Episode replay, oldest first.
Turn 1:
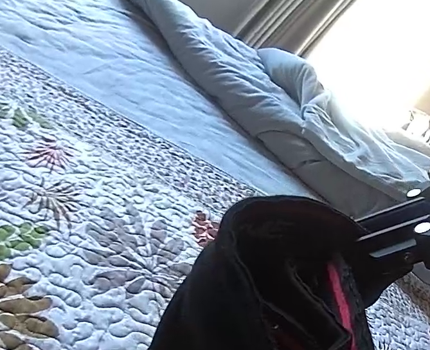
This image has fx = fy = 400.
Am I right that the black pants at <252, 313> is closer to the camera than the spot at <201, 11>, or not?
Yes.
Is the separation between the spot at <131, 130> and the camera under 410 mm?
No.
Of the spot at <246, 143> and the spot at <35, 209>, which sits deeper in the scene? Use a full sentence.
For the spot at <246, 143> versus the spot at <35, 209>, the deeper object is the spot at <246, 143>.
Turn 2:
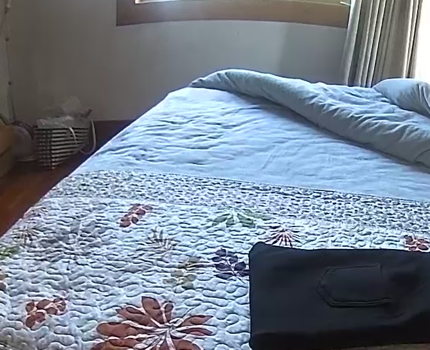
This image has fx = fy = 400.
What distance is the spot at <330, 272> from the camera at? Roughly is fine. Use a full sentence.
The range from the camera to the spot at <330, 272> is 582 mm.
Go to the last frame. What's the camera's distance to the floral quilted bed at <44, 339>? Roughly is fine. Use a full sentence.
The distance between the lens and the floral quilted bed at <44, 339> is 519 mm.
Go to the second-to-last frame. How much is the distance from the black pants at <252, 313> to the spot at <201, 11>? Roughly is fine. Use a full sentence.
The 3D distance between the black pants at <252, 313> and the spot at <201, 11> comes to 2100 mm.
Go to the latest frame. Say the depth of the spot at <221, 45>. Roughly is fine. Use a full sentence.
The spot at <221, 45> sits 2270 mm from the camera.
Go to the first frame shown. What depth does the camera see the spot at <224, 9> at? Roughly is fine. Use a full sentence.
Looking through the camera, the spot at <224, 9> is about 1976 mm away.
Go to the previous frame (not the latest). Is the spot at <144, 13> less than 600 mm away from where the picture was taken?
No.
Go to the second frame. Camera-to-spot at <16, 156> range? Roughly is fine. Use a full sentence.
The spot at <16, 156> appears at a camera distance of 2499 mm.
